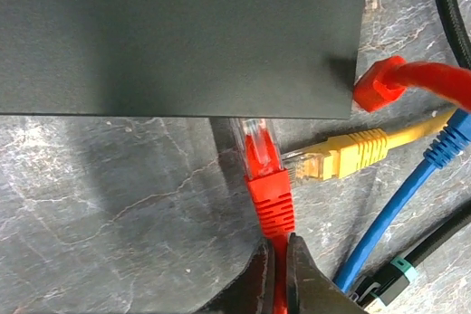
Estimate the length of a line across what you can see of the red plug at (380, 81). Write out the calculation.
True span ≈ 1.3 cm
Edge pixels: (368, 69), (397, 98)
Span in pixels = √((397 − 368)² + (98 − 69)²) = 41 px
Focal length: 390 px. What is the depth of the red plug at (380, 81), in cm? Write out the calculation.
Distance = focal length × true span / span in pixels = 390 × 1.3 / 41 = 12.4 cm
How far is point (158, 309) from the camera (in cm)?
14.4
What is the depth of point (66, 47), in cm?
10.2
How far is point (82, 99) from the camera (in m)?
0.108
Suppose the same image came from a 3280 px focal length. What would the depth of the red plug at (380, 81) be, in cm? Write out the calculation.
Distance = focal length × true span / span in pixels = 3280 × 1.3 / 41 = 104.0 cm
